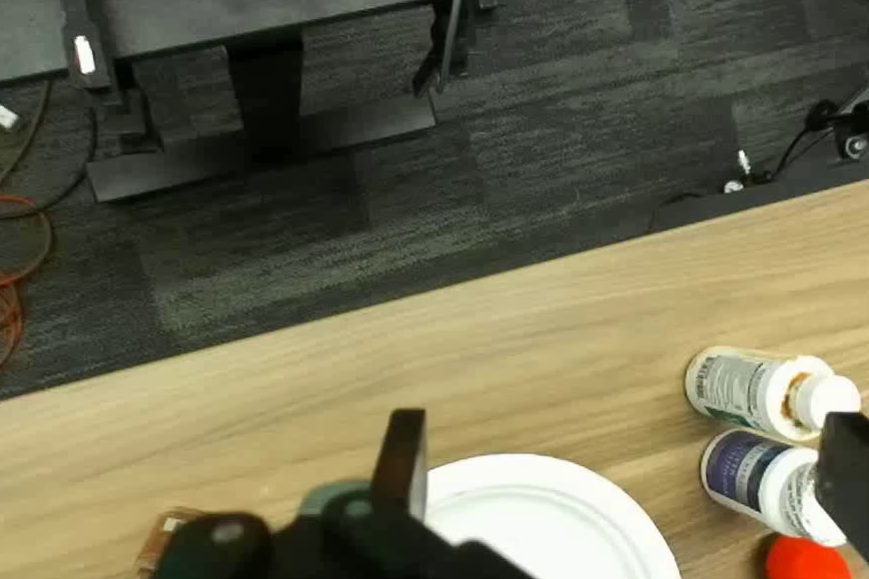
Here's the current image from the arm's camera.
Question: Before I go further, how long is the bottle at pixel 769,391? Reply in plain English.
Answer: Along its longest axis, the bottle at pixel 769,391 measures 95 mm.

